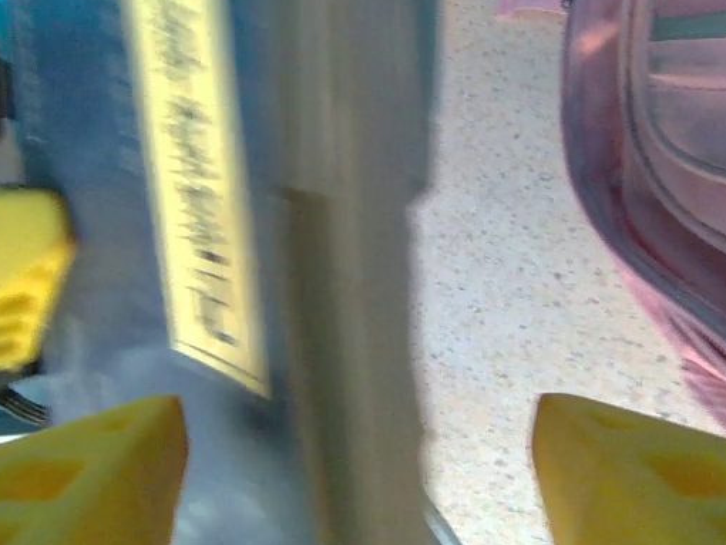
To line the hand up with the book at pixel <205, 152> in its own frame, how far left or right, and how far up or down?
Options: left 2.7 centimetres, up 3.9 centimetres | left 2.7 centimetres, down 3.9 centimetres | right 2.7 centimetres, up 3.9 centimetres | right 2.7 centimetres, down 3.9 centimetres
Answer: left 2.7 centimetres, up 3.9 centimetres
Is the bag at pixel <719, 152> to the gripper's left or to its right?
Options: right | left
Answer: right
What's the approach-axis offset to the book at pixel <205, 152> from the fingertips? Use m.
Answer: 0.025 metres
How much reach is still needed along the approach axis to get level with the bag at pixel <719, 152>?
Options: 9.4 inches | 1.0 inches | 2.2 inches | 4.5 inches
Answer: 4.5 inches
